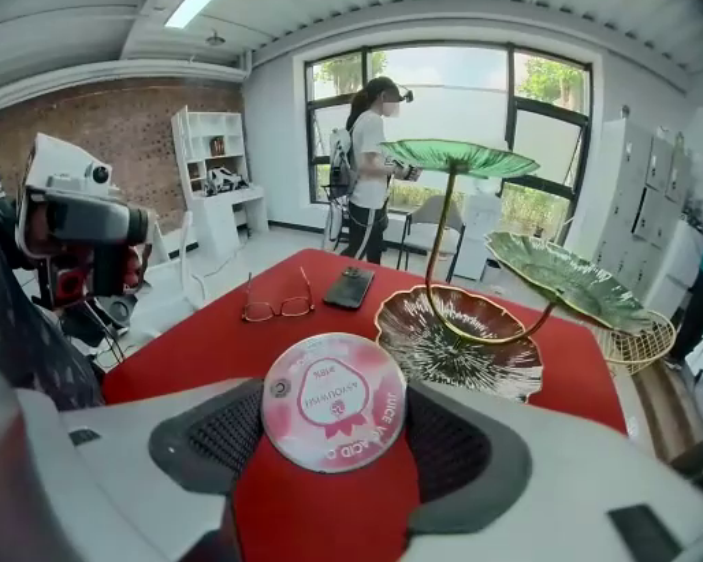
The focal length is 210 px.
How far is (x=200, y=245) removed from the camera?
265.5 cm

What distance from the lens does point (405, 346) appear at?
0.287 meters

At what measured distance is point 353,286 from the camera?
44.8cm

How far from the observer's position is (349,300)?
408 millimetres

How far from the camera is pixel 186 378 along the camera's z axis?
0.238m

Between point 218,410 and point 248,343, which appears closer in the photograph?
point 218,410

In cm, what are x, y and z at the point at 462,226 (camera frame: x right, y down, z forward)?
(93.3, -45.3, 160.7)

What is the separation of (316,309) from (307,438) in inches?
12.80

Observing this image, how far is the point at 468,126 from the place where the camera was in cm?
188.8

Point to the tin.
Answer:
[333,401]

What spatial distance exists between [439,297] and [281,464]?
1.151 ft

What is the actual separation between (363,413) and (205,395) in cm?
6.4

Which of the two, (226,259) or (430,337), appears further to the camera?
(226,259)

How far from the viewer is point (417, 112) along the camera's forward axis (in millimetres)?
2059

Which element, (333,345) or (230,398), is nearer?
(230,398)

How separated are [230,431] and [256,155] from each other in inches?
155.75

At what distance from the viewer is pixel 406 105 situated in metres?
2.068

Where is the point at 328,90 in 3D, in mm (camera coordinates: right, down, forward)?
(-269, -2715, 2326)
